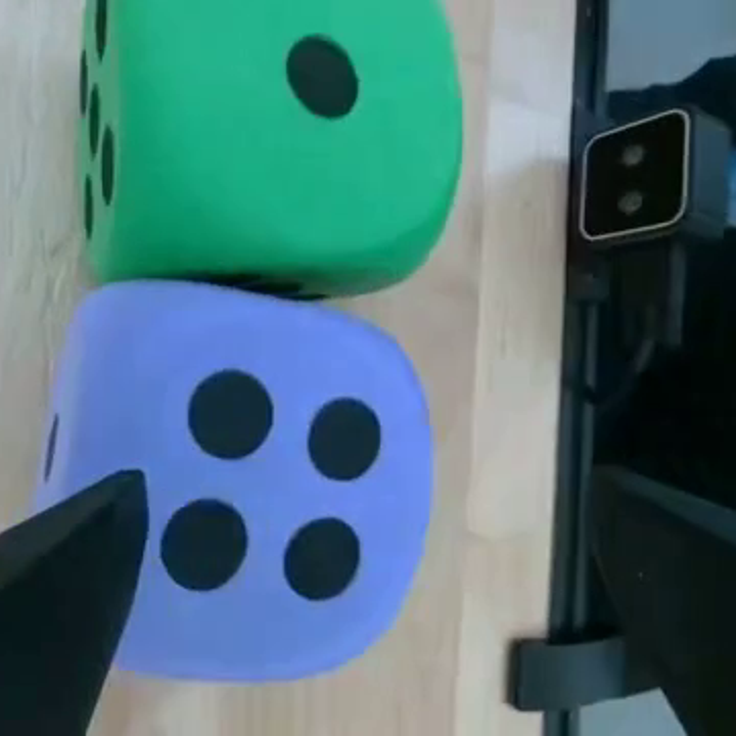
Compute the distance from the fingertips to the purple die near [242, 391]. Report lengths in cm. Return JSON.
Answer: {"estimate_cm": 2.9}
